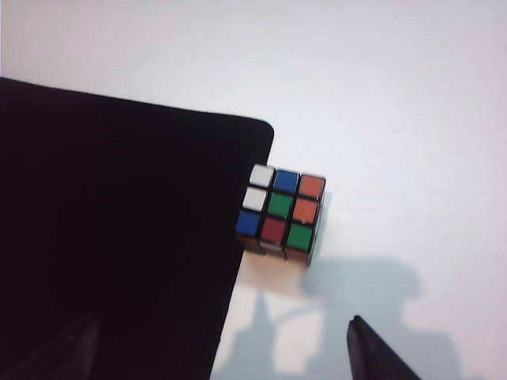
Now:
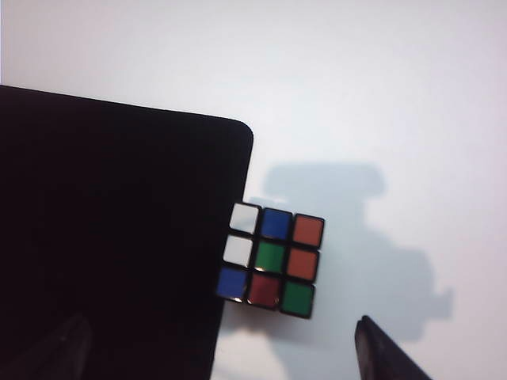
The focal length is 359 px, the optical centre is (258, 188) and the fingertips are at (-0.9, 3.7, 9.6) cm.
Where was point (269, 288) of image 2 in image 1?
[278, 228]
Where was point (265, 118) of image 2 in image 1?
[281, 120]
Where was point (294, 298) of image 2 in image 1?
[297, 236]
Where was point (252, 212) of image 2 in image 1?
[268, 172]
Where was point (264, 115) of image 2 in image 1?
[279, 117]
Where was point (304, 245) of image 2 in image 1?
[307, 197]
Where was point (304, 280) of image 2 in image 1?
[306, 223]
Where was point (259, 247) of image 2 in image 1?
[272, 197]
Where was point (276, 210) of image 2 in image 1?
[286, 172]
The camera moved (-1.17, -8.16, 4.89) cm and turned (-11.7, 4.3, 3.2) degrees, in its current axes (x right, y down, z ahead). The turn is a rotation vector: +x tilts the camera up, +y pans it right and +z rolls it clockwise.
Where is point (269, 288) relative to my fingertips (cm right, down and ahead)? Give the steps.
Match in image 1: (278, 228)
Lens distortion: small
Corrected for the turn = (278, 228) rotated by (11.7, -4.3, -3.2) degrees = (251, 154)
Parallax in y = 154 − 288 = -134 px
Pixels from centre = 154 − 188 = -34 px
Depth = (focal length × move down − pixels from centre × move ahead) / parallax = (359 × (-8.16) − (-34) × 4.89) / (-134) = (-2929.44 − (-166.26)) / (-134) = -2763.18 / (-134) = 20.6 cm
Right of the camera = (x − centre x) × depth / focal length = (269 − 258) × 20.6 / 359 = 0.6 cm
Down from the camera = (y − centre y) × depth / focal length = (288 − 188) × 20.6 / 359 = 5.7 cm
Offset = (right, down, depth) − fingertips = (0.6, 5.7, 20.6) − (-0.9, 3.7, 9.6) = (1.5, 2.0, 11.0) cm
Between the fingers? no
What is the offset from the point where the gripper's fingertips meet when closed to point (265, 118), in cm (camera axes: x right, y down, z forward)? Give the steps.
Match in image 1: (281, 120)
Lens distortion: small
Corrected for the turn = (281, 120) rotated by (11.7, -4.3, -3.2) degrees = (248, 40)
Parallax in y = 40 − 118 = -78 px
Pixels from centre = 40 − 188 = -148 px
Depth = (focal length × move down − pixels from centre × move ahead) / parallax = (359 × (-8.16) − (-148) × 4.89) / (-78) = (-2929.44 − (-723.72)) / (-78) = -2205.72 / (-78) = 28.3 cm
Right of the camera = (x − centre x) × depth / focal length = (265 − 258) × 28.3 / 359 = 0.6 cm
Down from the camera = (y − centre y) × depth / focal length = (118 − 188) × 28.3 / 359 = -5.5 cm
Offset = (right, down, depth) − fingertips = (0.6, -5.5, 28.3) − (-0.9, 3.7, 9.6) = (1.5, -9.2, 18.7) cm
Between the fingers? no
